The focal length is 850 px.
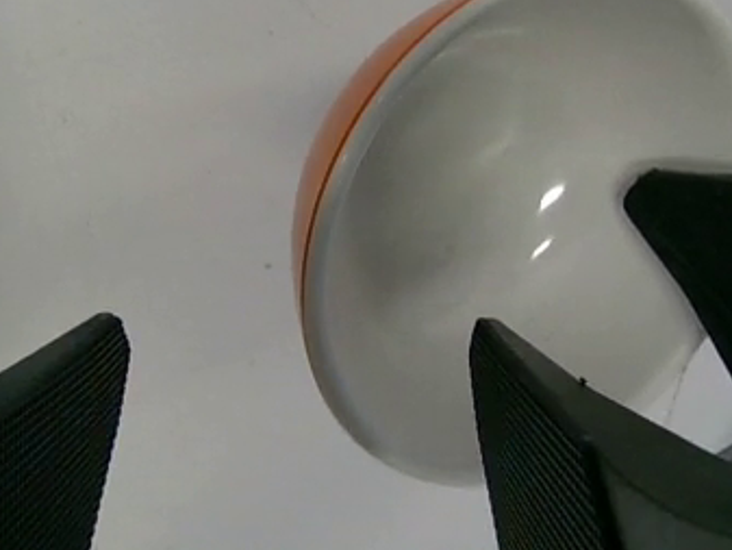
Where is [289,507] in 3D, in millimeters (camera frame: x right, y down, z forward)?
(-34, 102, 378)

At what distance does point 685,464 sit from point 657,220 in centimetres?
13.5

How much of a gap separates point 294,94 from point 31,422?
0.858 feet

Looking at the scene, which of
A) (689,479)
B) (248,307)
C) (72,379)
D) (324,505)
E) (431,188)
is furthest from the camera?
(324,505)

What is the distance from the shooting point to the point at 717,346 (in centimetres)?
20.1

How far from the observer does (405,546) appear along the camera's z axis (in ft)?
1.33

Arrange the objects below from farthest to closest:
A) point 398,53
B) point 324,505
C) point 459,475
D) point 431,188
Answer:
point 324,505 > point 431,188 > point 459,475 > point 398,53

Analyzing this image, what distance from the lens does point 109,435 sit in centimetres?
13.9

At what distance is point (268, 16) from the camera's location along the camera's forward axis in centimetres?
33.7

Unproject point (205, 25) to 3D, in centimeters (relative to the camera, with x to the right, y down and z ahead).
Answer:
(-6.3, -9.8, 32.8)

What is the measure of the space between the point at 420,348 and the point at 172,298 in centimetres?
15.7

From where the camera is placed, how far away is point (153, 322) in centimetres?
34.0

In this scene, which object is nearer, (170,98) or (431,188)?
(431,188)

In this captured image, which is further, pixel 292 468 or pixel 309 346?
pixel 292 468

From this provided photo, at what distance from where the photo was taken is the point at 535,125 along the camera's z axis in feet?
0.71

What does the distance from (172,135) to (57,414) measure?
0.764 ft

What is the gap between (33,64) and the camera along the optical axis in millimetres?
305

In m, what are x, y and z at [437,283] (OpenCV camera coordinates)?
(0.018, 0.002, 0.223)

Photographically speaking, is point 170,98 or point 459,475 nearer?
point 459,475

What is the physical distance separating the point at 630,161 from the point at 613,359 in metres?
0.05

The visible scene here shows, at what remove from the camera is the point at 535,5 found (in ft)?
0.59

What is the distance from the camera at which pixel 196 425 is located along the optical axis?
354 mm

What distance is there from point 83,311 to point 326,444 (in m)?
0.12
